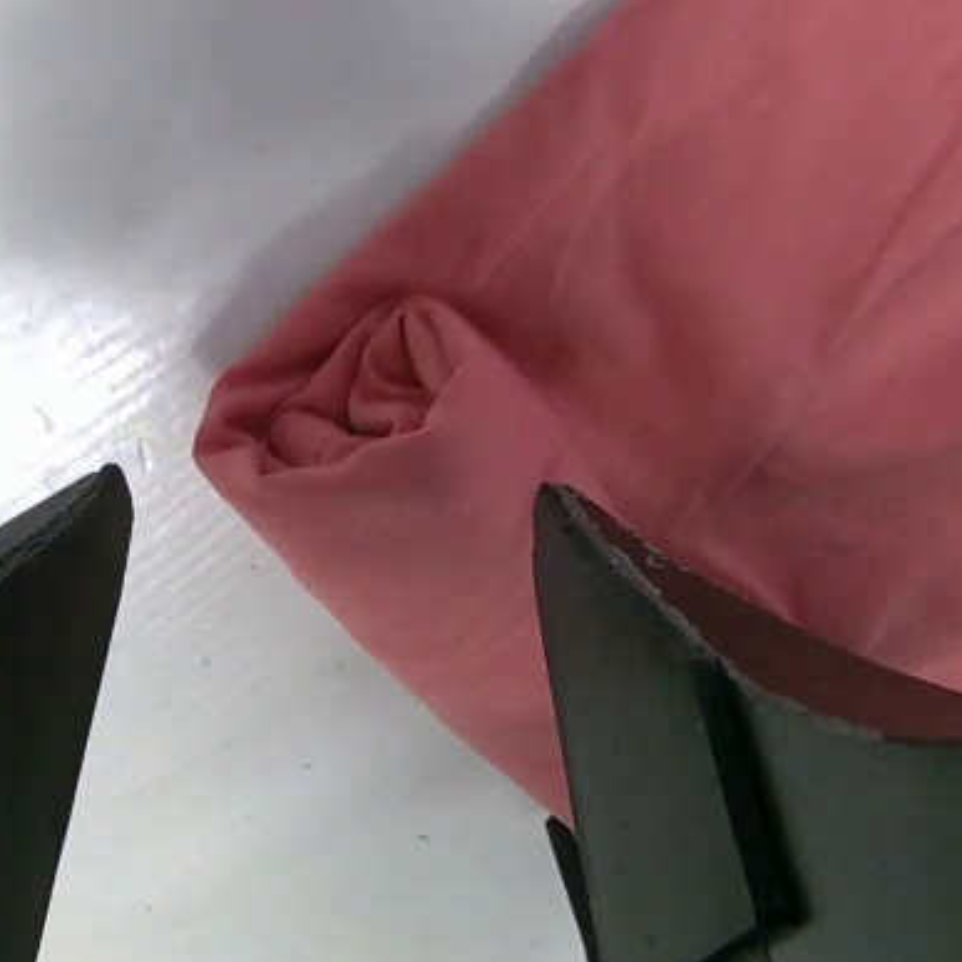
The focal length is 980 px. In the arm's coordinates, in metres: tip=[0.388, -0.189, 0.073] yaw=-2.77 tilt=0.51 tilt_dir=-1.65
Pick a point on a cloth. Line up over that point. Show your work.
Cloth: at (799, 279)
Where the gripper would land: (276, 359)
Offset right in the picture ≈ 0.118 m
Offset up in the picture ≈ 0.011 m
Picture right, in the arm's axes = (cos(yaw), sin(yaw)) = (cos(-2.77), sin(-2.77)) = (-0.932, -0.363)
Picture up, in the arm's axes = (-sin(yaw), cos(yaw)) = (0.363, -0.932)
Move = offset right · picture right + offset up · picture up = 0.118 · (-0.932, -0.363) + 0.011 · (0.363, -0.932) = (-0.106, -0.053) m
Target = tip + move = (0.388, -0.189) + (-0.106, -0.053) = (0.282, -0.242) m
Distance to move = √((-0.106)² + (-0.053)²) = 0.119 m
Lined up before moving (within 0.02 m)? 0.119 ≥ 0.02, so no
